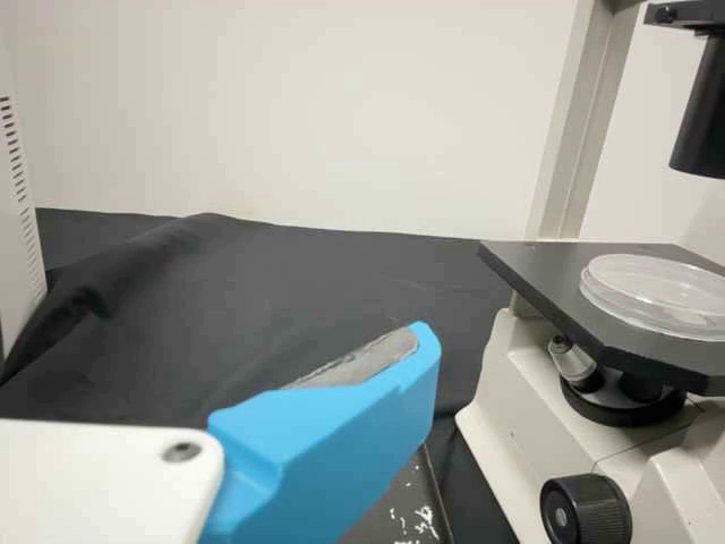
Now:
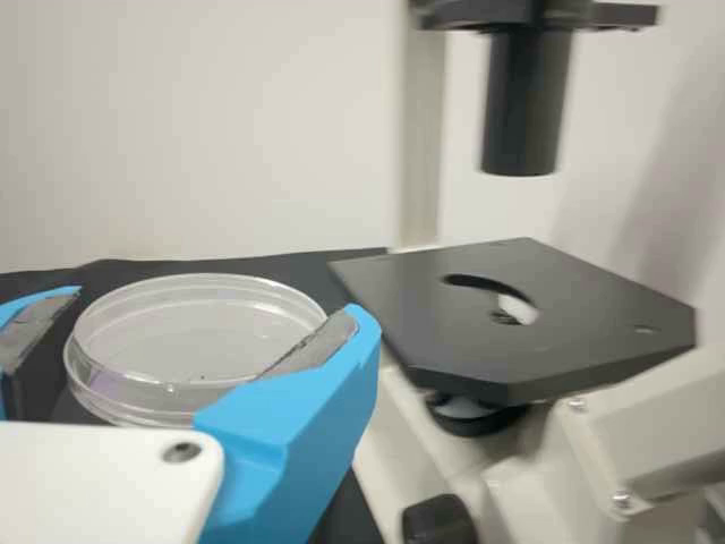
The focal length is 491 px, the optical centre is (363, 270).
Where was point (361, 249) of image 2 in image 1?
[449, 237]
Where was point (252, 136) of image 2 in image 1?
[362, 113]
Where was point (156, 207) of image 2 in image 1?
[262, 171]
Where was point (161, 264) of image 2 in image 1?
[258, 226]
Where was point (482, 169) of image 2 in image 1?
[675, 166]
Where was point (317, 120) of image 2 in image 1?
[428, 104]
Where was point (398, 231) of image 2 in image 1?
[540, 221]
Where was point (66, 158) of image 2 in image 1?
[188, 114]
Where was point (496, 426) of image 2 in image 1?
[646, 420]
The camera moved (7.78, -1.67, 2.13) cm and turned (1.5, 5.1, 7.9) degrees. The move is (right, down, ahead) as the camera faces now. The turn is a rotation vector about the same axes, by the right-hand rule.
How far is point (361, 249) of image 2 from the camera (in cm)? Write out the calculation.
Same point in image 1: (449, 237)
Lens distortion: small
With the camera's turn undone = (449, 237) rotated by (-1.5, -5.1, -7.9) degrees = (400, 242)
Disparity in x = 400 - 361 = 39 px
Pixels from centre = 400 - 363 = 37 px
Depth = (focal length * move right - pixels from centre * move ahead) / disparity = (491 * 7.78 - 37 * 2.13) / 39 = (3819.98 - 78.81) / 39 = 3741.17 / 39 = 95.9 cm
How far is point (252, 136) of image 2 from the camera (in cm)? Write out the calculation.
Same point in image 1: (362, 113)
Lens distortion: small
With the camera's turn undone = (362, 113) rotated by (-1.5, -5.1, -7.9) degrees = (298, 131)
Disparity in x = 298 - 252 = 46 px
Pixels from centre = 298 - 363 = -65 px
Depth = (focal length * move right - pixels from centre * move ahead) / disparity = (491 * 7.78 - (-65) * 2.13) / 46 = (3819.98 - (-138.45)) / 46 = 3958.43 / 46 = 86.1 cm
